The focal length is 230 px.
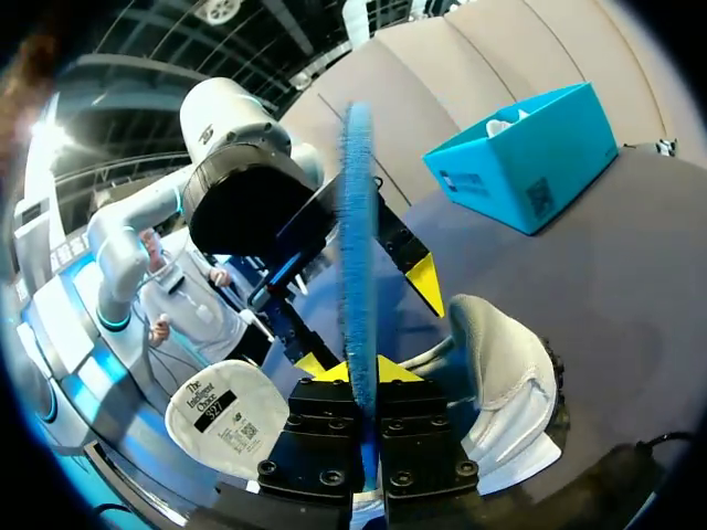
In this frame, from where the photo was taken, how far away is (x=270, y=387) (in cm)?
12.3

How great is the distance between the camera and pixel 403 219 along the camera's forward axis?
0.749 m

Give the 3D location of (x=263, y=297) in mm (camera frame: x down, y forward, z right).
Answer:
(20, 168, -82)

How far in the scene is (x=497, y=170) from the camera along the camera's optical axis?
233 mm

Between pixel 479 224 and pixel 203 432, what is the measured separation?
0.452 meters

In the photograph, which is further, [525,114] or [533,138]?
[525,114]

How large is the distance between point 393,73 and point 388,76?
5.0cm

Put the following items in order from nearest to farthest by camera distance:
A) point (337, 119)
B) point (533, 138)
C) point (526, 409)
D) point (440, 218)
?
point (526, 409) < point (533, 138) < point (440, 218) < point (337, 119)

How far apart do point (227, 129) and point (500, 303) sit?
30.9cm

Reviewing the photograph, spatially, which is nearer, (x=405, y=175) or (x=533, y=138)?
(x=533, y=138)

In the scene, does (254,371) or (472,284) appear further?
(472,284)

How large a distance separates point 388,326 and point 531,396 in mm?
270

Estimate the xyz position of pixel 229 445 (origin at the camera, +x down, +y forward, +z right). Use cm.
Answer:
(10.7, 9.4, -8.6)

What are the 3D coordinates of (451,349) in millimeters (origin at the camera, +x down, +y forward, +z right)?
(42, 115, 44)

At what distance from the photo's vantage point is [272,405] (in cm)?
12.2

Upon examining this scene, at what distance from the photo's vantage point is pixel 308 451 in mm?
51

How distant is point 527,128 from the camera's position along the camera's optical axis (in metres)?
0.196

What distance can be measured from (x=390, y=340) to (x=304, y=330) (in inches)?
6.57

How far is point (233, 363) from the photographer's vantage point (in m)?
0.115

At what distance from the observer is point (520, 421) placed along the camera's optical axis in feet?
0.227

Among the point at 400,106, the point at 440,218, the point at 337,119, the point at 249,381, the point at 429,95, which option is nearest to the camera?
the point at 249,381

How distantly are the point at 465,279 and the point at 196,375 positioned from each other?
1.009 feet

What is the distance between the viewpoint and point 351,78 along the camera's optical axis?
1.306 meters
